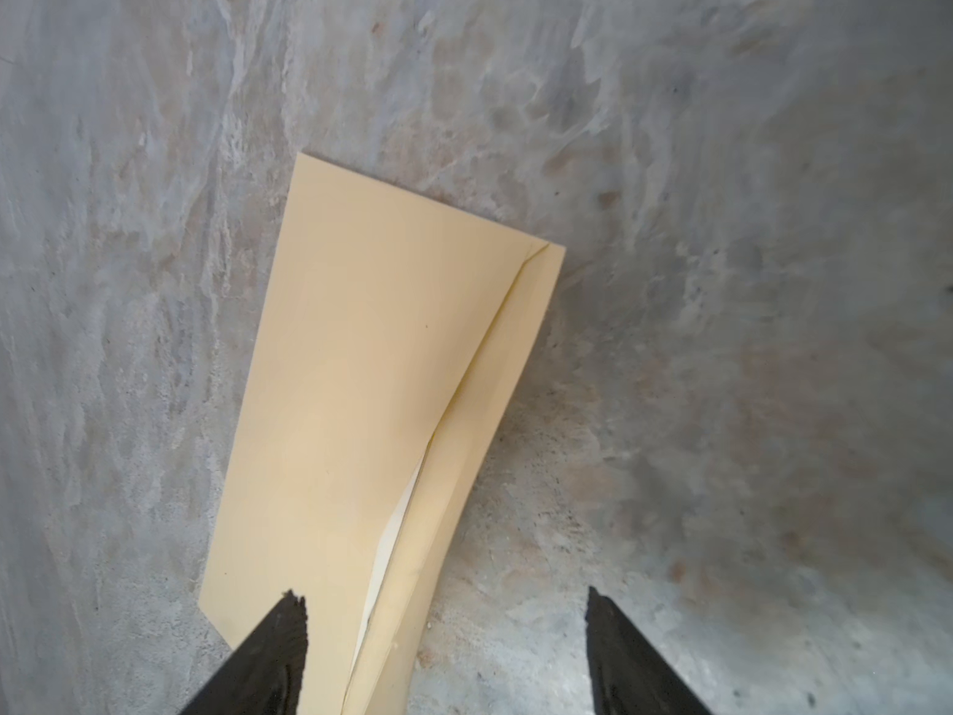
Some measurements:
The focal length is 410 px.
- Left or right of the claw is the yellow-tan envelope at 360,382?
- left
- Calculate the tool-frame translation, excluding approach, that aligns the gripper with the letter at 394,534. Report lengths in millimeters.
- left 17 millimeters, down 28 millimeters
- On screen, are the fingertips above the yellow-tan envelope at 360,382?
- no
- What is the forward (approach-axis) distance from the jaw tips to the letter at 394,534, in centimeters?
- 5.2 centimeters
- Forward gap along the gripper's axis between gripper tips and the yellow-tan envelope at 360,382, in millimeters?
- 80 millimeters
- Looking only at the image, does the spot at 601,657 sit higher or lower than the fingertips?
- lower
